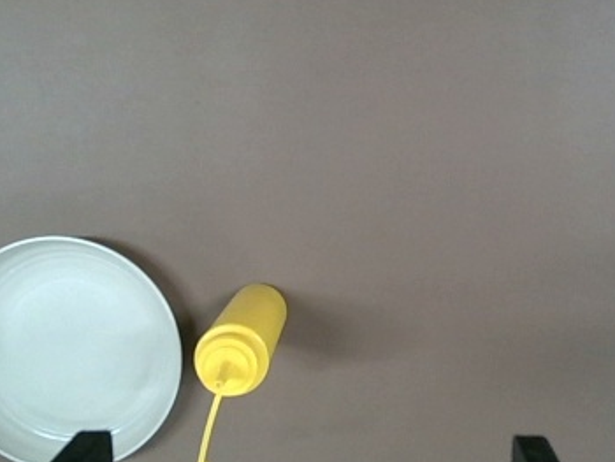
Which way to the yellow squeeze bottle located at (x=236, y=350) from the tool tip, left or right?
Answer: left
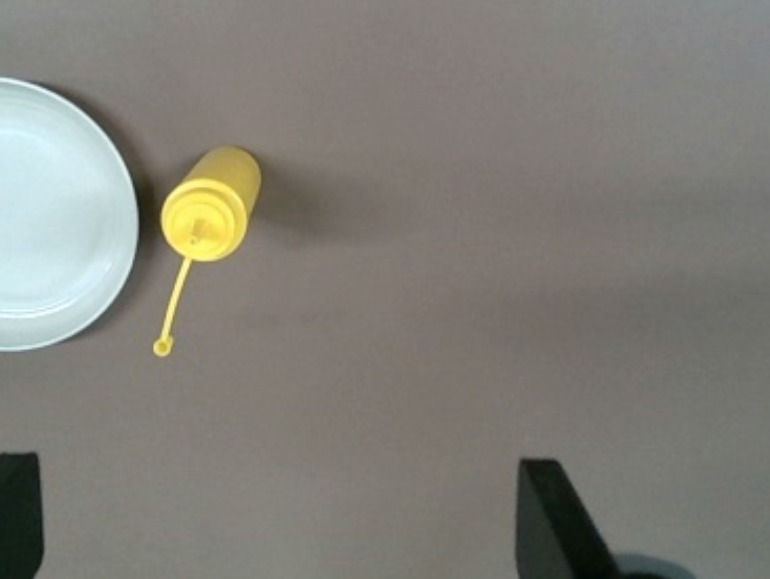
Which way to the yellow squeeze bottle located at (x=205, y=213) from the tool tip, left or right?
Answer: left
